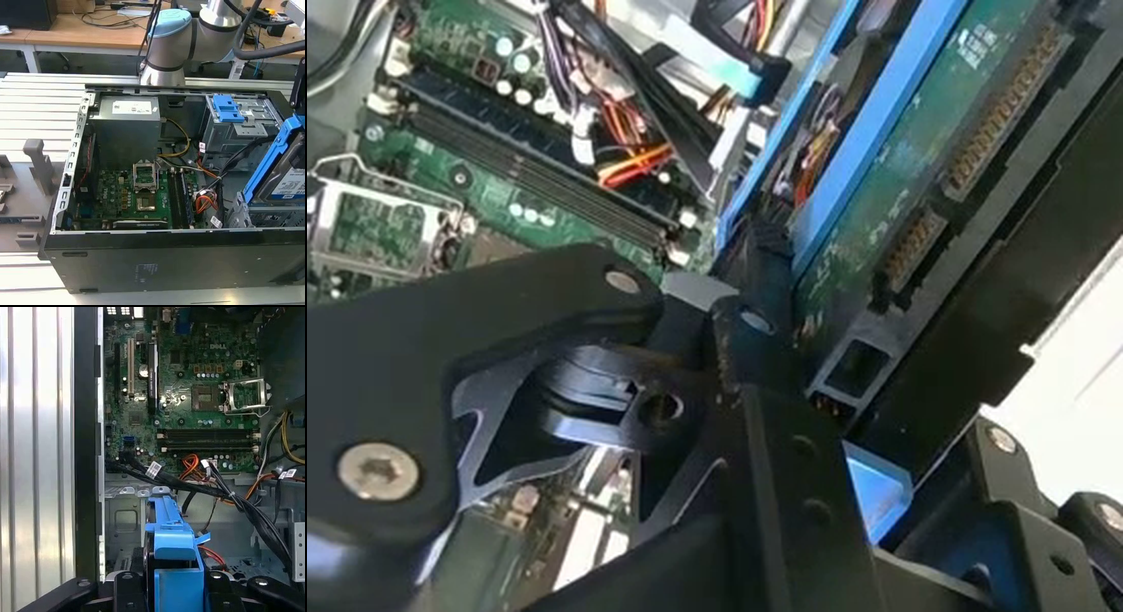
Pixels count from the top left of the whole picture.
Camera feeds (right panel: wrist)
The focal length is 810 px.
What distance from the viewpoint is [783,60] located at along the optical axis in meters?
0.22

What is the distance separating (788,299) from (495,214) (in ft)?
1.00

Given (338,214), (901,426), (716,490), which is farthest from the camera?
(338,214)

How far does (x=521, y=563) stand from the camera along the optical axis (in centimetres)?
44.9

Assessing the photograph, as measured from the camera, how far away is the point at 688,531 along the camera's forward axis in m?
0.08

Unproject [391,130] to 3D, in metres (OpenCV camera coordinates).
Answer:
(-0.152, -0.082, 0.398)

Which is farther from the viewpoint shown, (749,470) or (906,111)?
(906,111)

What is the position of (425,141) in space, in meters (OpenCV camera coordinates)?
(-0.137, -0.078, 0.400)

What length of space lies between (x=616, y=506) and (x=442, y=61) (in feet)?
0.89

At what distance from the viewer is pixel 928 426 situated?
121 millimetres

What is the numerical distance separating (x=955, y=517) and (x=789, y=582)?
48mm

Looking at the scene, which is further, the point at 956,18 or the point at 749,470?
the point at 956,18

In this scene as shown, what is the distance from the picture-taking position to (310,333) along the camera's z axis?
77 mm

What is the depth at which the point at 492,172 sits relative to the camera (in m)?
0.40

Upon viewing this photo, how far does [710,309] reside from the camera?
12.1 centimetres

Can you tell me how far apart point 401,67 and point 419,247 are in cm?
9.4

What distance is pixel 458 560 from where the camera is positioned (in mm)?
429
